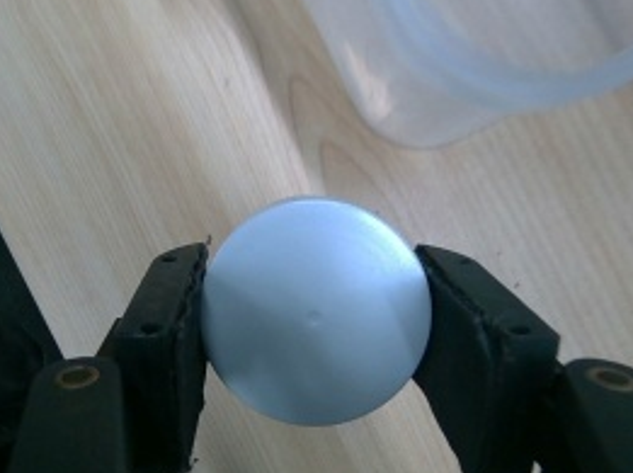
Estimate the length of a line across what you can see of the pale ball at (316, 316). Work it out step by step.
Actual span ~ 3.8 cm
Opposite edges: (316, 200), (316, 425)
Span in pixels = 425 - 200 = 225 px
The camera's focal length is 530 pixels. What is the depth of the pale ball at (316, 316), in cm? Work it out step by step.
Distance = focal length * actual span / span in pixels = 530 * 3.8 / 225 = 9.0 cm
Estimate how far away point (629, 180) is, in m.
0.20
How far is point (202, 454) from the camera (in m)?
0.21
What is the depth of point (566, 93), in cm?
20.0
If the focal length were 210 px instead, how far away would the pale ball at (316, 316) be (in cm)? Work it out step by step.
Distance = focal length * actual span / span in pixels = 210 * 3.8 / 225 = 3.5 cm
